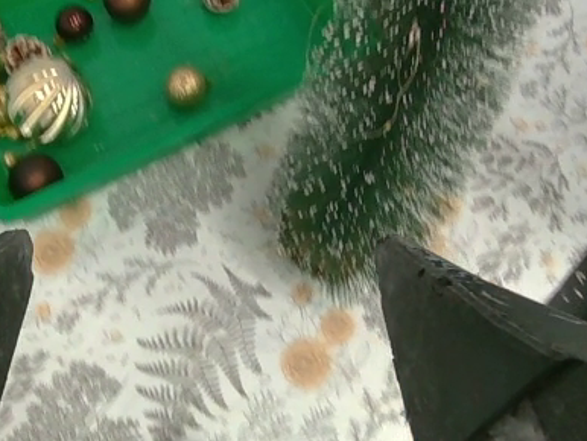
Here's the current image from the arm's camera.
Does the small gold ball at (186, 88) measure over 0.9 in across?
yep

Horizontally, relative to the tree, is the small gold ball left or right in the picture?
left

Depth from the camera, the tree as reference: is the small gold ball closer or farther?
farther

